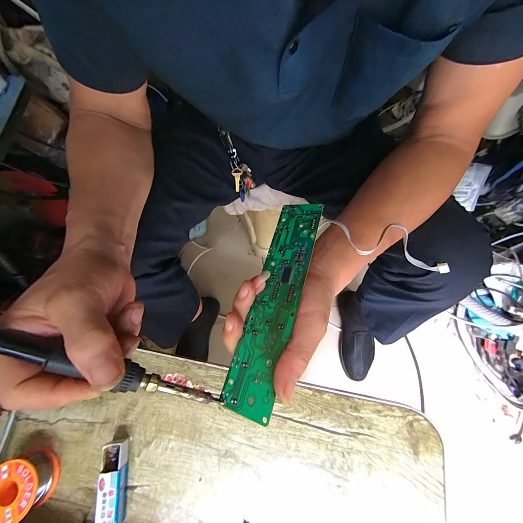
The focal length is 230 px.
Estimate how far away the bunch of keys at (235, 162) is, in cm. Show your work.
Edge pixels: (221, 128), (242, 202)
Physical size ≈ 15.6 cm
Apparent size = √((242 − 221)² + (202 − 128)²) = 77 px
Depth = focal length × physical size ÷ apparent size = 230 × 15.6 ÷ 77 = 46.6 cm
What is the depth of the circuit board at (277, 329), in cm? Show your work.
Edge pixels: (297, 204), (242, 416)
Physical size ≈ 20.7 cm
Apparent size = √((297 − 242)² + (416 − 204)²) = 219 px
Depth = focal length × physical size ÷ apparent size = 230 × 20.7 ÷ 219 = 21.7 cm
